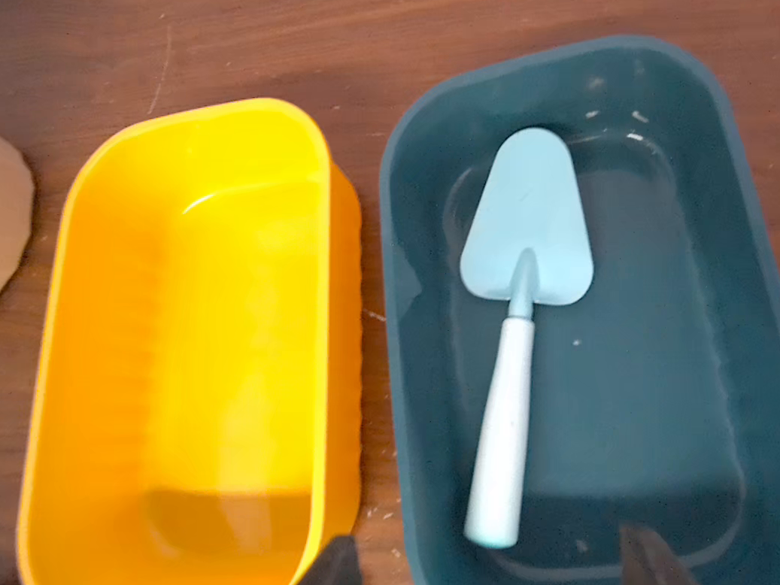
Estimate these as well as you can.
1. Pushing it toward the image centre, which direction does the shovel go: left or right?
Left
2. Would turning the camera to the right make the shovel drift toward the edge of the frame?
No
